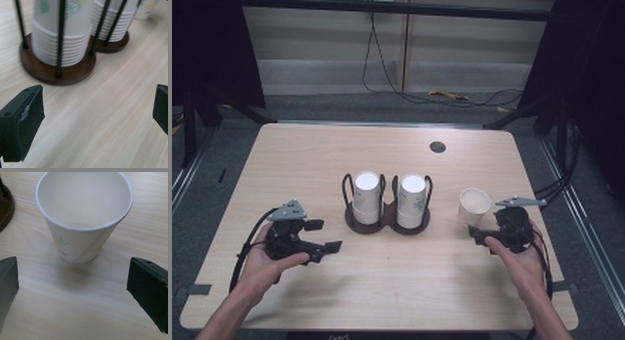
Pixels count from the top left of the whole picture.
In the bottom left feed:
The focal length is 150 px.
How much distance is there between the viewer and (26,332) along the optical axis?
0.139m

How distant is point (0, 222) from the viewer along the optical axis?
177mm

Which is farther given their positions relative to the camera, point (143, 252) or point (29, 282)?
point (143, 252)

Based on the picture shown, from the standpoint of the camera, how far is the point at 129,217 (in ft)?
0.681

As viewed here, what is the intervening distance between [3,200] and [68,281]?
0.142m

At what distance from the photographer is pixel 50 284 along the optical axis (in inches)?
6.34

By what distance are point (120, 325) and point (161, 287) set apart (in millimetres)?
89

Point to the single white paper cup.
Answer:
(84, 214)

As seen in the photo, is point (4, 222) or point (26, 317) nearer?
point (26, 317)

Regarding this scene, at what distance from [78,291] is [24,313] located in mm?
60

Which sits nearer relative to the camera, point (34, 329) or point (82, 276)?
point (34, 329)

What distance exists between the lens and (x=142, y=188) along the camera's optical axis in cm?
23.2

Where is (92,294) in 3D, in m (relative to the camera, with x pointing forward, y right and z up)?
(0.161, 0.008, -0.040)

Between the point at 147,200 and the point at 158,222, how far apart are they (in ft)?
0.122

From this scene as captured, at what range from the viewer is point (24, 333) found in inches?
5.46

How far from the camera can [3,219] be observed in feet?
0.591

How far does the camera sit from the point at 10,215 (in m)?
0.189

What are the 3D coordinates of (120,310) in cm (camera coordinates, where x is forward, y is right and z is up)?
(15.6, 3.5, -5.4)
